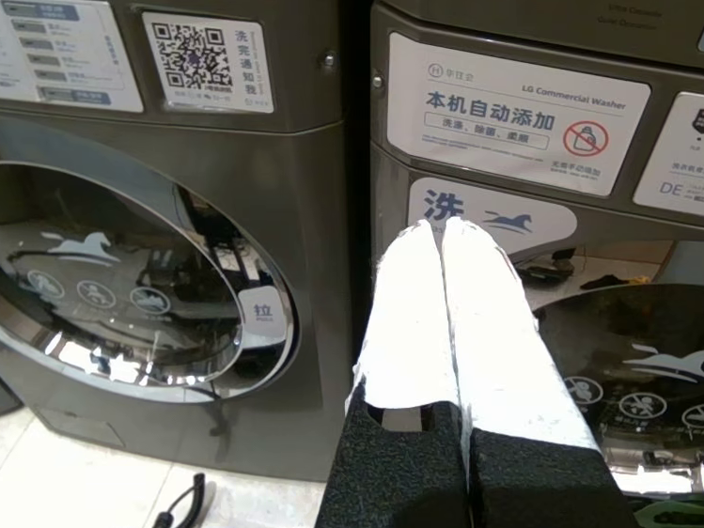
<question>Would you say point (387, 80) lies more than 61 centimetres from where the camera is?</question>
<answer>Nope</answer>
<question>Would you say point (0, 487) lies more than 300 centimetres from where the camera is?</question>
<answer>Nope</answer>
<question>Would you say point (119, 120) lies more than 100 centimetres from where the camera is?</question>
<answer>Nope</answer>
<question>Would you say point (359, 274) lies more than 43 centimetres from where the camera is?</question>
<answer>Yep</answer>
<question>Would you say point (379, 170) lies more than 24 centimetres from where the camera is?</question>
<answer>Yep</answer>
